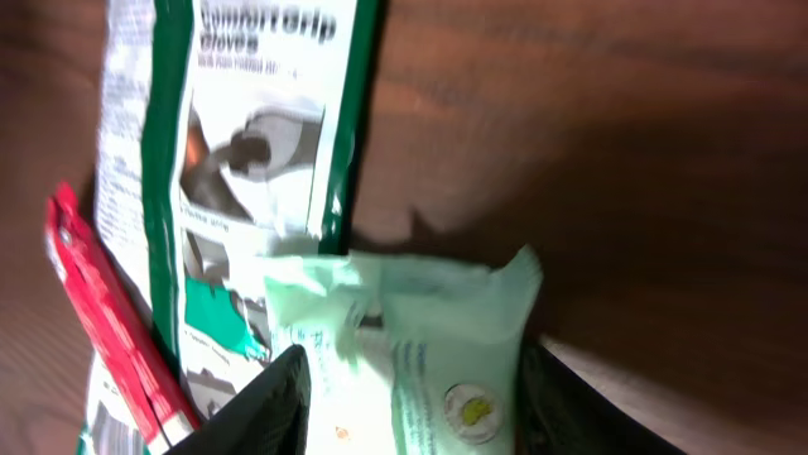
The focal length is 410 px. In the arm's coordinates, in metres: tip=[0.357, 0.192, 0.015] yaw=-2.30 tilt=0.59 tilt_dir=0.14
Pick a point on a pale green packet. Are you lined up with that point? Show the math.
Pale green packet: pixel (442, 389)
Spot straight below the gripper: (441, 341)
Offset right in the picture ≈ 0.012 m
Offset up in the picture ≈ 0.001 m
Picture right, in the arm's axes = (cos(yaw), sin(yaw)) = (cos(-2.30), sin(-2.30)) = (-0.666, -0.746)
Picture up, in the arm's axes = (-sin(yaw), cos(yaw)) = (0.746, -0.666)
Move = offset right × picture right + offset up × picture up = 0.012 × (-0.666, -0.746) + 0.001 × (0.746, -0.666) = (-0.007, -0.010) m
Target = tip + move = (0.357, 0.192) + (-0.007, -0.010) = (0.350, 0.182) m
Distance to move = √((-0.007)² + (-0.010)²) = 0.012 m
Lined up (within 0.02 m)? 0.012 < 0.02, so yes
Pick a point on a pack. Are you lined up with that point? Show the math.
Pack: pixel (234, 81)
Spot straight below the gripper: (441, 341)
Offset right in the picture ≈ -0.062 m
Offset up in the picture ≈ 0.076 m
Picture right, in the arm's axes = (cos(yaw), sin(yaw)) = (cos(-2.30), sin(-2.30)) = (-0.666, -0.746)
Picture up, in the arm's axes = (-sin(yaw), cos(yaw)) = (0.746, -0.666)
Move = offset right × picture right + offset up × picture up = -0.062 × (-0.666, -0.746) + 0.076 × (0.746, -0.666) = (0.098, -0.004) m
Target = tip + move = (0.357, 0.192) + (0.098, -0.004) = (0.455, 0.188) m
Distance to move = √(0.098² + (-0.004)²) = 0.098 m
Lined up (within 0.02 m)? 0.098 ≥ 0.02, so no
